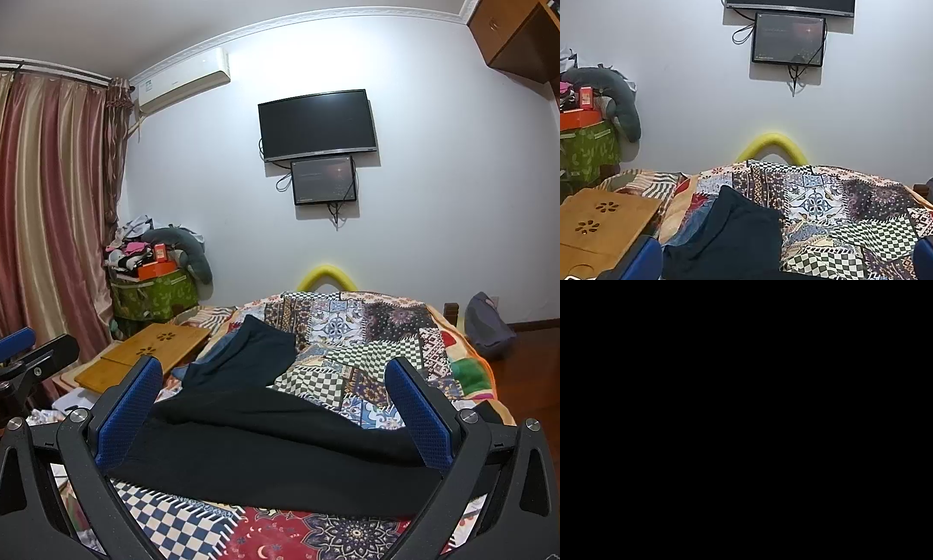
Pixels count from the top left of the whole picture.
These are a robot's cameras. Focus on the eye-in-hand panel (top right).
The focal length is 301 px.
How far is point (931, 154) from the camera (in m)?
1.884
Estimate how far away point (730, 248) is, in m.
0.656
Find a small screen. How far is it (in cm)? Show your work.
Location: (788, 38)
Opposite edges: (753, 36), (823, 41)
Apparent span = √((823 − 753)² + (41 − 36)²) = 70 px
Real span ≈ 38.9 cm
Depth = focal length × real span / apparent span = 301 × 38.9 / 70 = 167.3 cm
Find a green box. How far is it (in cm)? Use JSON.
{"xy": [566, 151], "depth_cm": 129.7}
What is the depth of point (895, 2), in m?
1.605
